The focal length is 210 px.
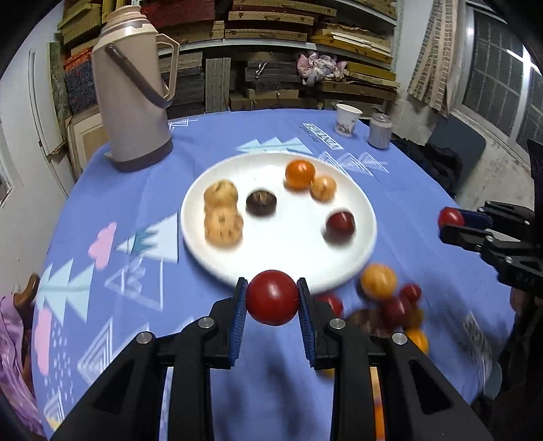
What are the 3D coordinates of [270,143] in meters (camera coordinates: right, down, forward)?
(-0.005, -0.202, 0.453)

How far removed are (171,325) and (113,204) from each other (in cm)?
26.5

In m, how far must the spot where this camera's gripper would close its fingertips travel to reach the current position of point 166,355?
0.08

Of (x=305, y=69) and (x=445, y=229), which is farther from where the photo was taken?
(x=305, y=69)

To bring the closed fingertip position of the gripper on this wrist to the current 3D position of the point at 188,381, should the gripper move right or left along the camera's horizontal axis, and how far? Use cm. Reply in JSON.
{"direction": "left", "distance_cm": 2.5}

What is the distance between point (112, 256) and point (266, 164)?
0.29 m

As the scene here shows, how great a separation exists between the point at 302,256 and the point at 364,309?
0.10 meters

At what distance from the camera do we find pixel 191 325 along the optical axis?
0.244ft

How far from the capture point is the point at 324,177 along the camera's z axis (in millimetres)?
304

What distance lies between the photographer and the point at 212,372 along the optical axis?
0.517 feet

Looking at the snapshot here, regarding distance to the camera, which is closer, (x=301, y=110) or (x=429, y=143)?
(x=301, y=110)

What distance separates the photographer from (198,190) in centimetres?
28.0

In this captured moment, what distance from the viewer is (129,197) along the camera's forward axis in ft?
1.03

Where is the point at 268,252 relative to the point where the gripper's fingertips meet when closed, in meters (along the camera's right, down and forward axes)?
(-0.005, -0.009, 0.117)

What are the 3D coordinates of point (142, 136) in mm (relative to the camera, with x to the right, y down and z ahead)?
(-267, -195, 336)

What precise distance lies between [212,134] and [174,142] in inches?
3.87

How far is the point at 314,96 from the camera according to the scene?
1.28 m

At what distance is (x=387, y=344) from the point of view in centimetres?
6.2

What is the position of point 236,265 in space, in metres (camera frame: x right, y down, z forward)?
(-0.040, 0.039, 0.230)

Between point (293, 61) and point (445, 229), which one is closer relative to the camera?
point (445, 229)

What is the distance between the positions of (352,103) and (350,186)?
4.605 feet

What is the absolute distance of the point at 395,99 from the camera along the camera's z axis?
4.184ft

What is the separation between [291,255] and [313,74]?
134.3 cm

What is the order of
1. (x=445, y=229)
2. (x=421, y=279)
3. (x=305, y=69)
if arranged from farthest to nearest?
(x=305, y=69), (x=421, y=279), (x=445, y=229)

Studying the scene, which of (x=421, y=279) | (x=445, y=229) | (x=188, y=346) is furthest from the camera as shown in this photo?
(x=421, y=279)

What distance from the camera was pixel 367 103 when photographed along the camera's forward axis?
129.8 centimetres

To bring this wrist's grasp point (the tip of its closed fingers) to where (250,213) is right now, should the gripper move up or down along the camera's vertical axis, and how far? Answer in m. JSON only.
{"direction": "up", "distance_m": 0.059}
